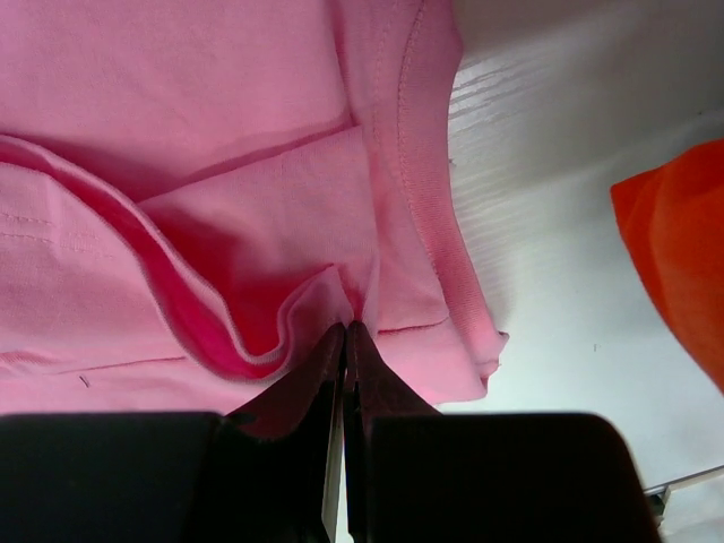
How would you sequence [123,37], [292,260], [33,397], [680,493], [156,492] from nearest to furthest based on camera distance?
1. [156,492]
2. [123,37]
3. [292,260]
4. [33,397]
5. [680,493]

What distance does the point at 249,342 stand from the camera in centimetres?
14.7

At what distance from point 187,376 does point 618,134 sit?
188mm

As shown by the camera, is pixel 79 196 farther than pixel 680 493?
No

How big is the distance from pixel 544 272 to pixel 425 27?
0.12 metres

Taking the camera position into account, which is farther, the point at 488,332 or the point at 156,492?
the point at 488,332

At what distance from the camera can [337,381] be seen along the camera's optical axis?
0.330 feet

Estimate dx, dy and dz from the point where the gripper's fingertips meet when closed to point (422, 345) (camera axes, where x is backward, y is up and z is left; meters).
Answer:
(-0.022, -0.008, -0.027)

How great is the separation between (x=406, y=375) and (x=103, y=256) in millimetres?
119

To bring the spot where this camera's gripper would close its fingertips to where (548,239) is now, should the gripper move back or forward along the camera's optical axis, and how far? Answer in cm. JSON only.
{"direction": "forward", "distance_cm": 3.7}

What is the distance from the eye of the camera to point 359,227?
0.452 ft

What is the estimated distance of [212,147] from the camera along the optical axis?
129 mm

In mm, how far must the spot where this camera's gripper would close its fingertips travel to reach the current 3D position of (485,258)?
72

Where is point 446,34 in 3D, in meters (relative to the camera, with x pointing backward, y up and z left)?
(-0.121, 0.066, -0.022)

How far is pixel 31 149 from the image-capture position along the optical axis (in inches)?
4.59

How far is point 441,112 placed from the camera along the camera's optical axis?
136 mm

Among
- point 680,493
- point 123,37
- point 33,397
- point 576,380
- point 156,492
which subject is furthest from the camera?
point 680,493

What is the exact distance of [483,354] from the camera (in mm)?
192

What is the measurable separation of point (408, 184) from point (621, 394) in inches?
8.84

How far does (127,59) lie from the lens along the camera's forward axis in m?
0.11

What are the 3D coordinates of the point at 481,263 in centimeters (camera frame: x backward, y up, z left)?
(-18.8, 0.5, -4.9)

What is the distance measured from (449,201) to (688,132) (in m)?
0.10

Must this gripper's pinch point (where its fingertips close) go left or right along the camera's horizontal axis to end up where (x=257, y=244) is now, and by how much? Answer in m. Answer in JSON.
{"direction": "left", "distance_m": 0.028}

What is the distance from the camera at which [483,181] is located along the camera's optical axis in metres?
0.16

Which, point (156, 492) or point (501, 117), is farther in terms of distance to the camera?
point (501, 117)

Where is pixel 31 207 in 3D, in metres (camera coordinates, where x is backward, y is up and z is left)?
(-0.123, 0.019, 0.093)

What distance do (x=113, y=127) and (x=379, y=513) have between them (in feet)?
0.42
